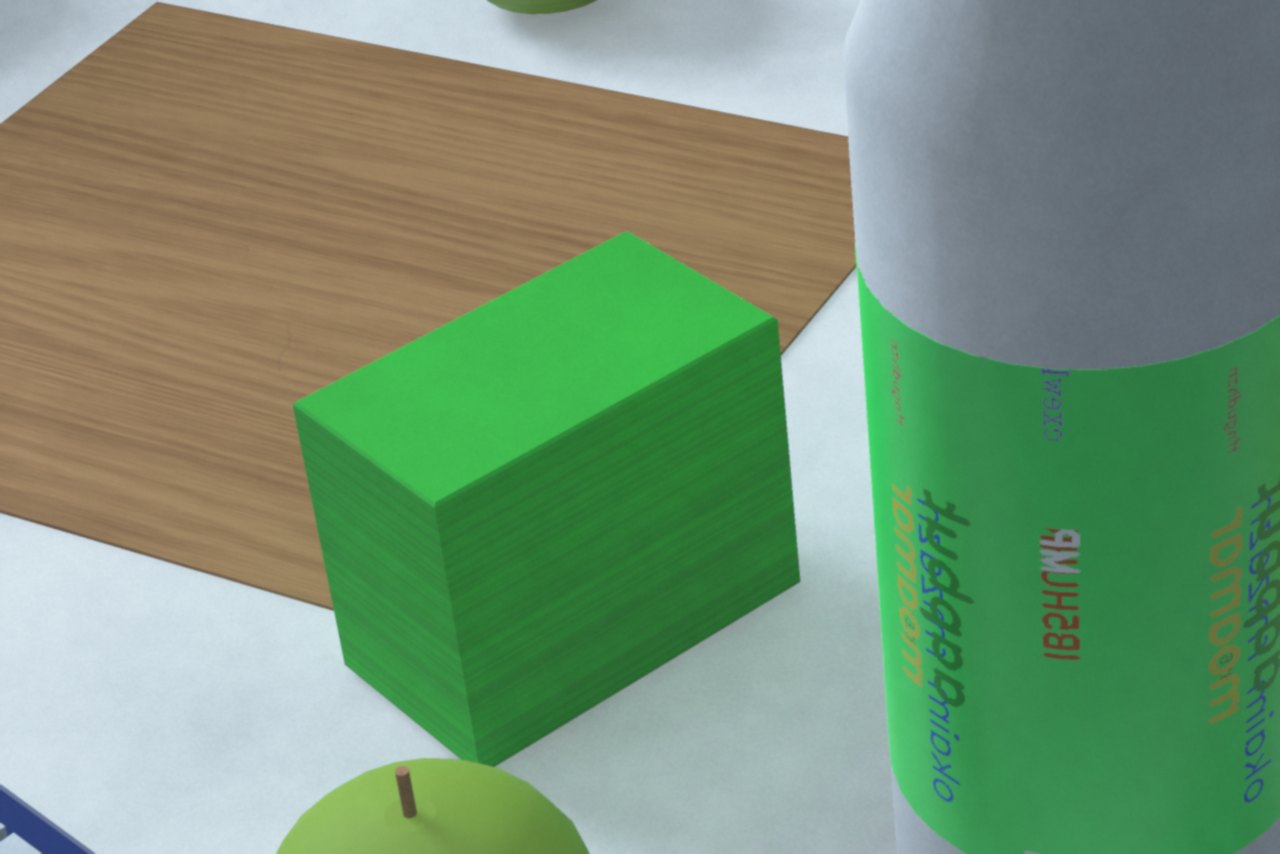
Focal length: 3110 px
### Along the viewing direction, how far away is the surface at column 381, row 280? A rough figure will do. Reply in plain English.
About 31 inches from the camera.

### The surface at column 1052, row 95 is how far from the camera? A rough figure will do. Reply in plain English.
I'd say 18 inches.

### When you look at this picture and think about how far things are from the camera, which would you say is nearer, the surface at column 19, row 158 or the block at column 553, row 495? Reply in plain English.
the block at column 553, row 495

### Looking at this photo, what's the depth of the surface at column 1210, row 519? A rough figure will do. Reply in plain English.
It's 20 inches away.

